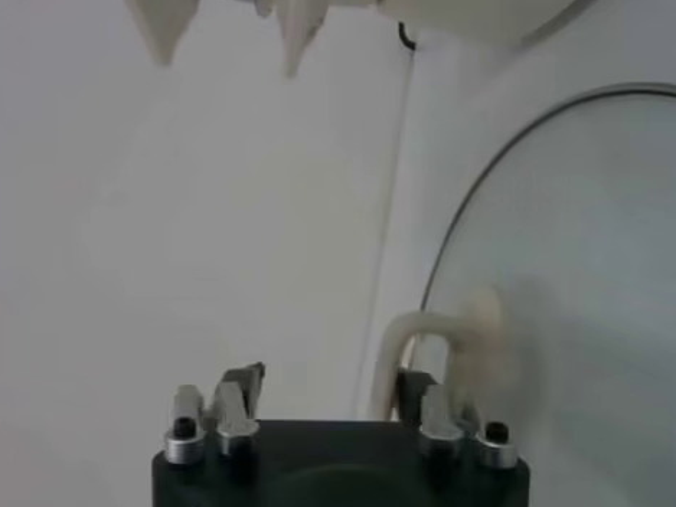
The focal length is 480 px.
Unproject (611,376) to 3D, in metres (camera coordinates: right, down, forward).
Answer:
(0.096, 0.043, 0.171)

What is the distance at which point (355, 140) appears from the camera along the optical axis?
51.8 centimetres

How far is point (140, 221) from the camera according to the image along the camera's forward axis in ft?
1.609

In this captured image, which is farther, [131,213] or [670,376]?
[131,213]

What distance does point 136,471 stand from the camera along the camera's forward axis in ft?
1.621

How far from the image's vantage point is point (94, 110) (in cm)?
48.1

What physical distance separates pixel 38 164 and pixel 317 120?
0.297m

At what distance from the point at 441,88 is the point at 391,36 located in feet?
0.562

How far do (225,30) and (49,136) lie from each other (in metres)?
0.215

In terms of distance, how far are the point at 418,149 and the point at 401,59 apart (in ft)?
0.490

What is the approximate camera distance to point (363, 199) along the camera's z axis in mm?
523

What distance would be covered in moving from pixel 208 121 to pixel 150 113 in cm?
6.1

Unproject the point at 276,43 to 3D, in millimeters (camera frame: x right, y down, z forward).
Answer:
(-68, -226, 509)

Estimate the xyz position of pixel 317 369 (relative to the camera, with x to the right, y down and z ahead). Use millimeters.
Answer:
(-23, 128, 521)

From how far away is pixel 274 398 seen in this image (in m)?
0.515

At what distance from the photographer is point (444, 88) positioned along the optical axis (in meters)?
0.379

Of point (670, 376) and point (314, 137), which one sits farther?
point (314, 137)

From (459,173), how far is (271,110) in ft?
0.837

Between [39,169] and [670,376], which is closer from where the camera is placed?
[670,376]

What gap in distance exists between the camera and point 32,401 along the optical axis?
1.564ft

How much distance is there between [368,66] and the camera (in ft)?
1.700
